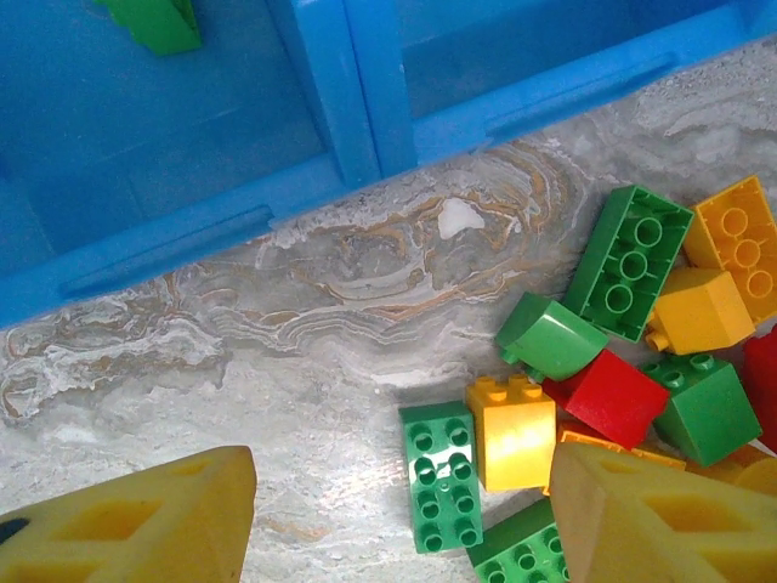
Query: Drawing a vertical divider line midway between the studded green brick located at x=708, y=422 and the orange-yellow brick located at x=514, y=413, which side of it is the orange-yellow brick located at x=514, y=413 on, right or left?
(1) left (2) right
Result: (1) left
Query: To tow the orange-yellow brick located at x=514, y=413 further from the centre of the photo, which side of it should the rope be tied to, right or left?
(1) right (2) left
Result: (1) right
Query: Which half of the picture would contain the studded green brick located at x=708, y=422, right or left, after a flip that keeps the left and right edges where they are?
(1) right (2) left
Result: (1) right
